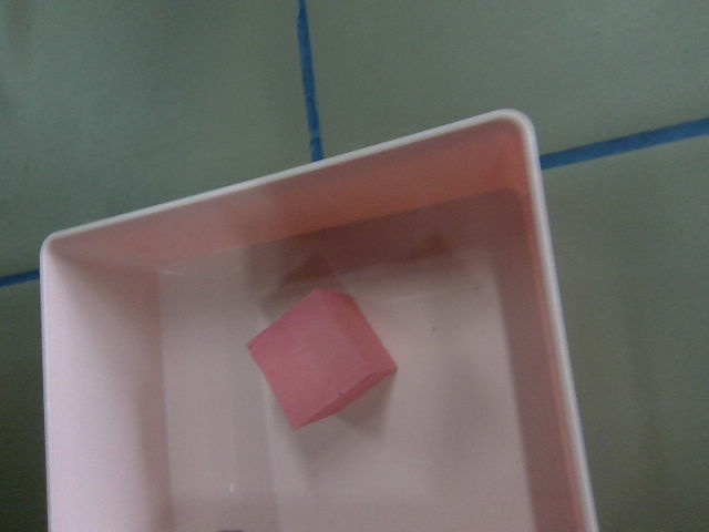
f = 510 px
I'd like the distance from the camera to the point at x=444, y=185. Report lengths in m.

0.323 meters, roughly.

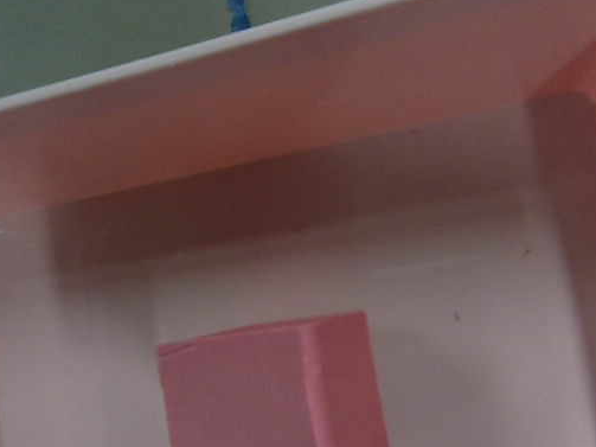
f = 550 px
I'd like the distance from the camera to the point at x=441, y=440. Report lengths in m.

0.229 meters, roughly.

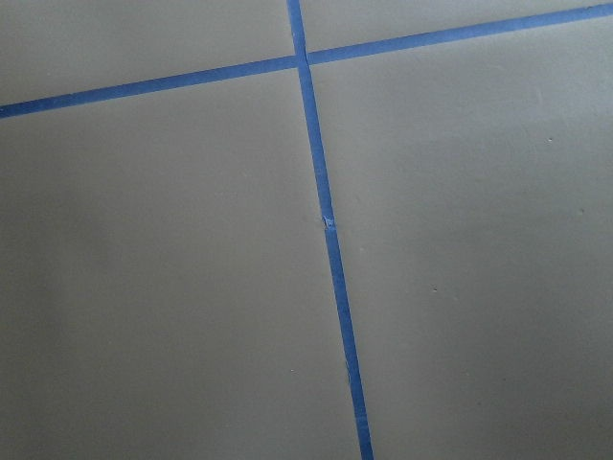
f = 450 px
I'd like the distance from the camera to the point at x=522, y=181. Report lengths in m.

0.363 meters, roughly.

